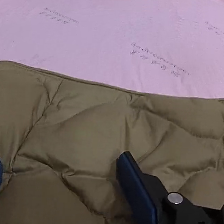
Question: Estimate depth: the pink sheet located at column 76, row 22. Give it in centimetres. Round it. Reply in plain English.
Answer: In this image, the depth of the pink sheet located at column 76, row 22 is roughly 35 cm.

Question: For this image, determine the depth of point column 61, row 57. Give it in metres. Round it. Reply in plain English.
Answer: The range from the camera to point column 61, row 57 is 0.27 m.

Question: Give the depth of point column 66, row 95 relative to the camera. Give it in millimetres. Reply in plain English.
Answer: In camera coordinates, point column 66, row 95 has a depth of 146 mm.

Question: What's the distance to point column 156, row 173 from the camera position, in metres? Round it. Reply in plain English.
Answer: Seen from the camera, point column 156, row 173 lies at a depth of 0.12 m.

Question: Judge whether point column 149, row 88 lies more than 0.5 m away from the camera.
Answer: No.

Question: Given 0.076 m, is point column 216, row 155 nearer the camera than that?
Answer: No.

